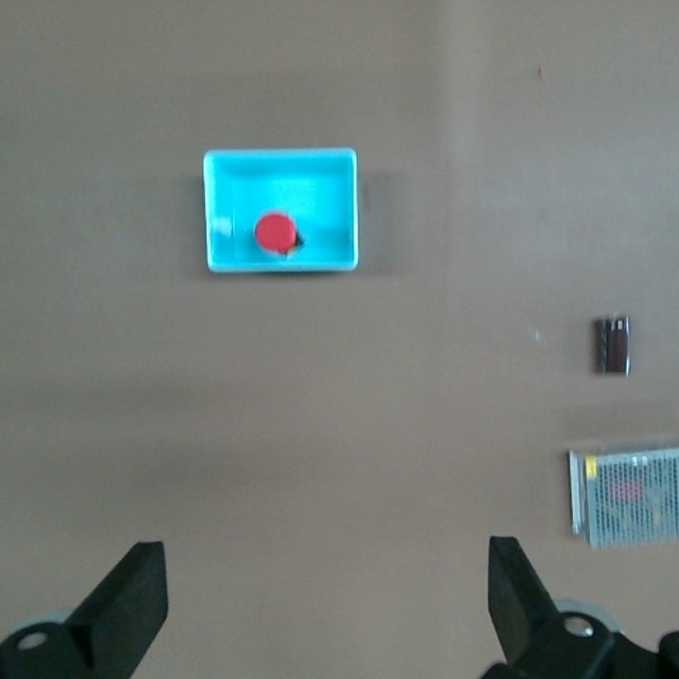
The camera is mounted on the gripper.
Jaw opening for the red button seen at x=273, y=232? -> 3.9 cm
